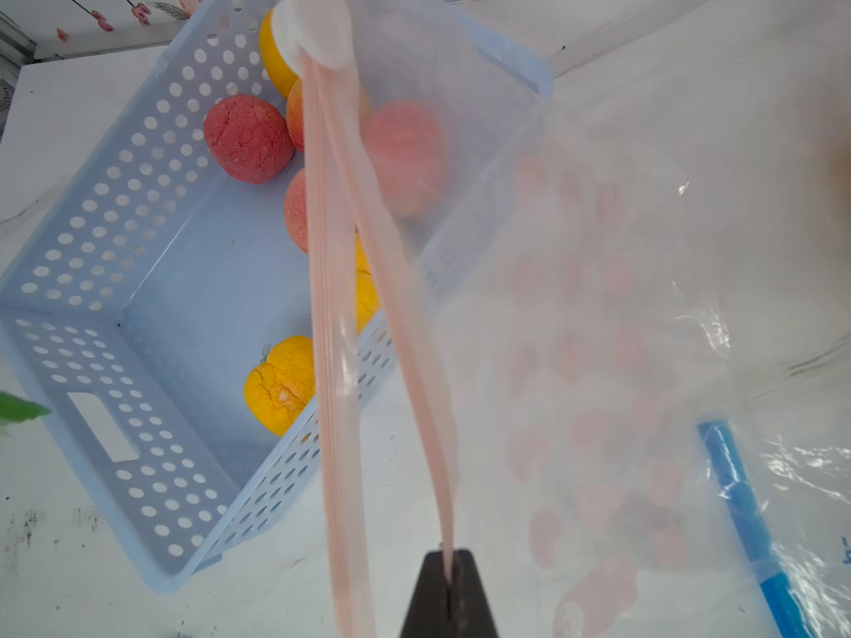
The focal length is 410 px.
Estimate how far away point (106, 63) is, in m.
0.42
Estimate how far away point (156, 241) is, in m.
0.34
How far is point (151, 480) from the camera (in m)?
0.26
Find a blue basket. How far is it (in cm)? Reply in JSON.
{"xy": [146, 293], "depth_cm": 35.2}
